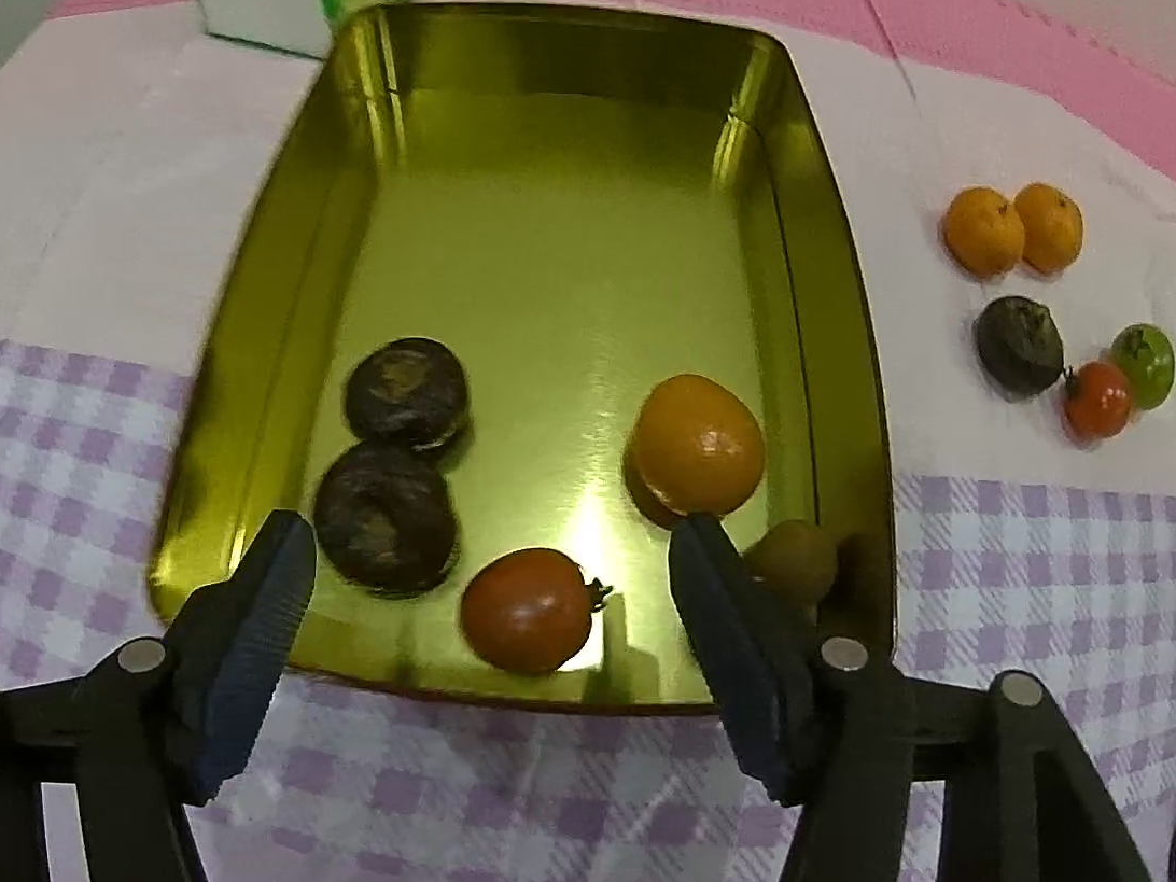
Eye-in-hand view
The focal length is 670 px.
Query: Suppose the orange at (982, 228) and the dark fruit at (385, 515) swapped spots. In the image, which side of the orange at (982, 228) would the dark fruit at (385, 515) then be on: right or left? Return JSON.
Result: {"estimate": "right"}
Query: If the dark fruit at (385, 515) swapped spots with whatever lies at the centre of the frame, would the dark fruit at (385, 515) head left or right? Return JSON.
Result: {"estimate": "right"}
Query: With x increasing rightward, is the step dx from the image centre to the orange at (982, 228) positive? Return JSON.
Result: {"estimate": "yes"}
